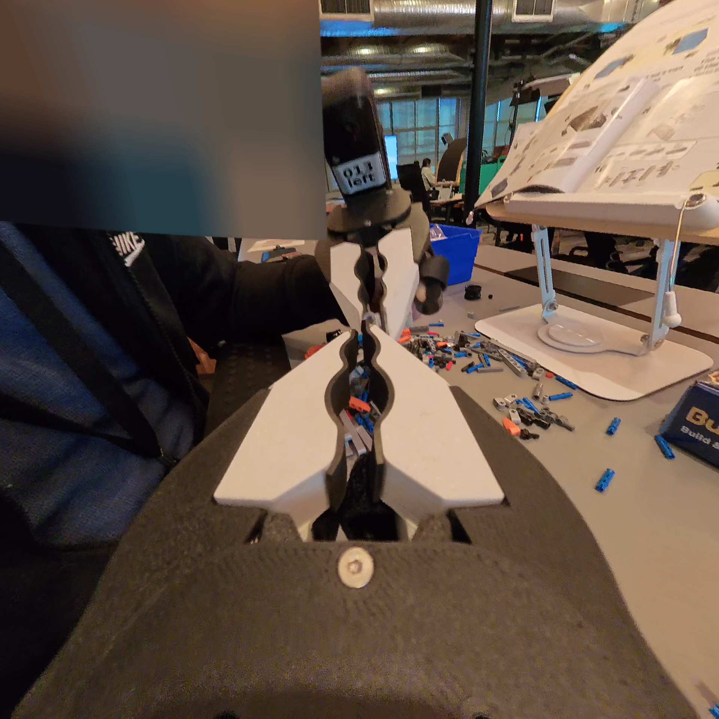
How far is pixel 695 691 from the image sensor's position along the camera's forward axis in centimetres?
13.8

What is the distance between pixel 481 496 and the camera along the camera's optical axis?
64 millimetres

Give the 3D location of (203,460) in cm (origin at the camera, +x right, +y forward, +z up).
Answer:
(-3.7, 7.1, -2.4)

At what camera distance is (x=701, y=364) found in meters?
0.332

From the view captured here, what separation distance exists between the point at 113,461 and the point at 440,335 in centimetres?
40.4

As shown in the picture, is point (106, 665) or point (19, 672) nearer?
point (106, 665)

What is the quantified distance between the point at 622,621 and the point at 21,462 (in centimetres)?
25.0

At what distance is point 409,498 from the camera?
0.226 ft

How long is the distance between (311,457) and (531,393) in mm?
322

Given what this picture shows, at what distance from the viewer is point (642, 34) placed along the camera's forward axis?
0.358 metres

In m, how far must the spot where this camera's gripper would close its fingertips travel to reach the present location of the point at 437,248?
0.503

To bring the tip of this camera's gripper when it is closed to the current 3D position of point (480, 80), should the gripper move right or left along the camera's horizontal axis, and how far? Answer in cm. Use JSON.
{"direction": "right", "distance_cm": 38.1}

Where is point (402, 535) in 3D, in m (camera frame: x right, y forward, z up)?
(0.028, 0.195, -0.114)

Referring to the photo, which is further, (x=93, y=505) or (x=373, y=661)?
(x=93, y=505)

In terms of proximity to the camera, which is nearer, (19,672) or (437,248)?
(19,672)

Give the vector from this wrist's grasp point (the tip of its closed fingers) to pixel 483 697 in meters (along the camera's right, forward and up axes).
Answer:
(0.015, -0.115, -0.057)

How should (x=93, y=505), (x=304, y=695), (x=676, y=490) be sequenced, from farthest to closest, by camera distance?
(x=676, y=490)
(x=93, y=505)
(x=304, y=695)

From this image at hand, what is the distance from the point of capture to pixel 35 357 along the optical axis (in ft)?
0.622

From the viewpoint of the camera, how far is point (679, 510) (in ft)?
0.678

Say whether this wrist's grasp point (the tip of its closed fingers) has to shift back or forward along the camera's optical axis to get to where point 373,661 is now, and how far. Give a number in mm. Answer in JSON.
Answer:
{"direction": "back", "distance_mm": 112}

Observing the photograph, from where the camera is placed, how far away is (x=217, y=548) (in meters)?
0.055

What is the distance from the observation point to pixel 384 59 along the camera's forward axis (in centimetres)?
492.9

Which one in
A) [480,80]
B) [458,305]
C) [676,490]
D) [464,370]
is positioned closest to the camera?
[676,490]

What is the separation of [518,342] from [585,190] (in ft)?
0.601

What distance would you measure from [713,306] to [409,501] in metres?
0.645

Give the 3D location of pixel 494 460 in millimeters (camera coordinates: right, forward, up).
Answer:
(32, 72, -24)

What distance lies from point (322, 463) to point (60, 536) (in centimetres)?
20.2
